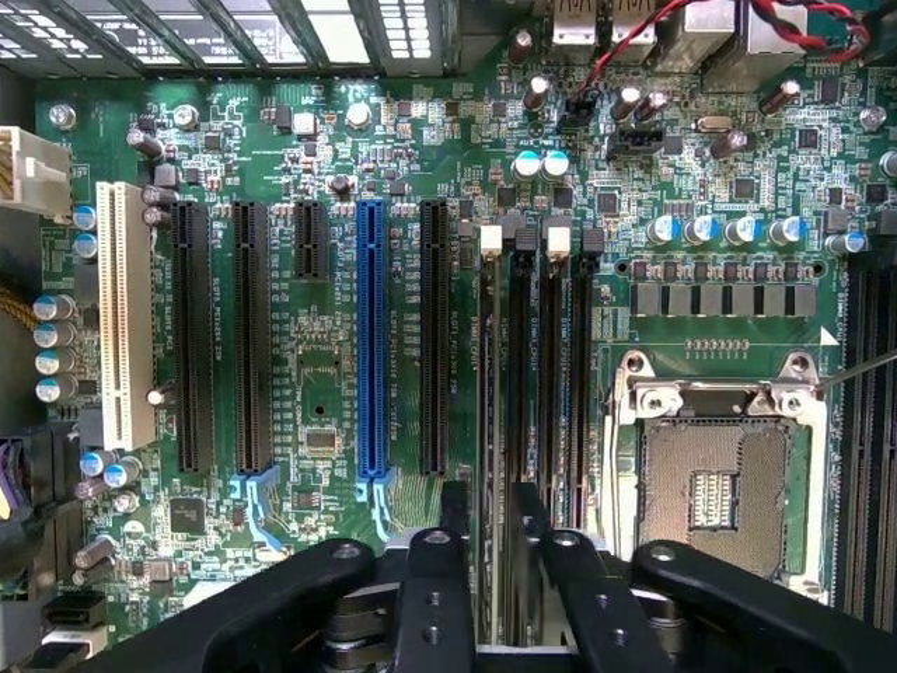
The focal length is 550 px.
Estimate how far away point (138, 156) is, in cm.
18.5
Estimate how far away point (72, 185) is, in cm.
18.5
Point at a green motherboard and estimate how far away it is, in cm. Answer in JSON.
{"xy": [324, 211], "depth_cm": 18.3}
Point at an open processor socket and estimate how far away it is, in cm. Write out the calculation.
Location: (714, 491)
Opposite edges: (602, 474), (826, 476)
Size in the image = √((826 - 602)² + (476 - 474)²) = 224 px
True size ≈ 7.8 cm
Distance = focal length · true size / size in the image = 550 · 7.8 / 224 = 19.2 cm
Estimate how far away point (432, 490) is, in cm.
19.1
